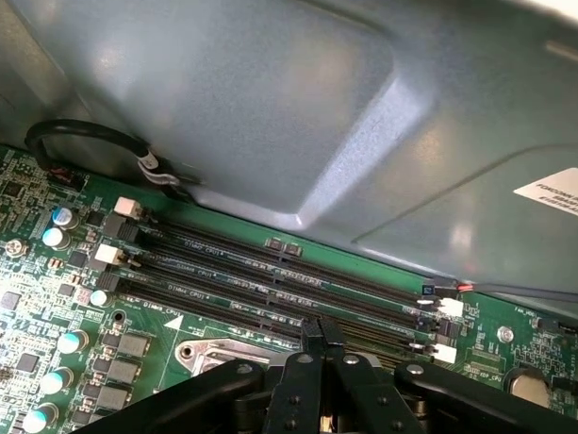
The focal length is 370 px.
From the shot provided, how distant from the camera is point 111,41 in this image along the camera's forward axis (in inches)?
3.17

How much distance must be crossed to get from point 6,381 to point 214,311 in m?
0.084

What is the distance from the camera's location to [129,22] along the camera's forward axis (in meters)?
0.073

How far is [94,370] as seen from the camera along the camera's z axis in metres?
0.149

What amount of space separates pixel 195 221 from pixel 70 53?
0.299ft

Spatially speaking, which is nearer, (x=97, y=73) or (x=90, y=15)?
(x=90, y=15)

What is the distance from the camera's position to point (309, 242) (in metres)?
0.175

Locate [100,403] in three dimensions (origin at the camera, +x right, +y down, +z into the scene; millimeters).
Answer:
(-73, 72, 141)

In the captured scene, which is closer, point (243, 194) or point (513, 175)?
point (513, 175)

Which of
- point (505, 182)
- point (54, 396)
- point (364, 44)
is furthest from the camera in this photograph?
point (54, 396)

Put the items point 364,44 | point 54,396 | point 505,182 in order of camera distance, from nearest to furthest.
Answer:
point 364,44, point 505,182, point 54,396

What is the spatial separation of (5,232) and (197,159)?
0.310 feet

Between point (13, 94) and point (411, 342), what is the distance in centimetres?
17.8

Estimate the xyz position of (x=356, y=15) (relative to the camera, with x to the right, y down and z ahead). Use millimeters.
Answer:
(10, -30, 55)

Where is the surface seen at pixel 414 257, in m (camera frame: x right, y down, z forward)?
(0.055, 0.017, 0.161)

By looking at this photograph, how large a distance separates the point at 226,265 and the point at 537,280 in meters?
0.128

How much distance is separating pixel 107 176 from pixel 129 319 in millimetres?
65

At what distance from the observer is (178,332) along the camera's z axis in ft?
0.517

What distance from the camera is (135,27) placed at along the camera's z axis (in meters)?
0.074

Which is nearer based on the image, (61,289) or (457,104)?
(457,104)

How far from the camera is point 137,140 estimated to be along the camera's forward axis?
131 millimetres

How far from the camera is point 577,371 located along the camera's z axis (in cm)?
18.3

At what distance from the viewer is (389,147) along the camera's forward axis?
0.084m
